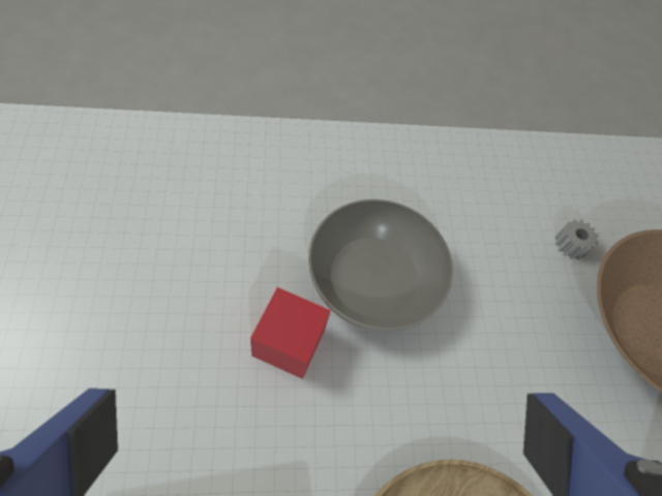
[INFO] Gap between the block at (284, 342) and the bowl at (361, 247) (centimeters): 0.4
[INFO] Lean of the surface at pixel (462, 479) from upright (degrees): 64
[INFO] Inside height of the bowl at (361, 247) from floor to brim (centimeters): 2.6
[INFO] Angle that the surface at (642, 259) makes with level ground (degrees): 48
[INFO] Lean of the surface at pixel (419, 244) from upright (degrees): 42
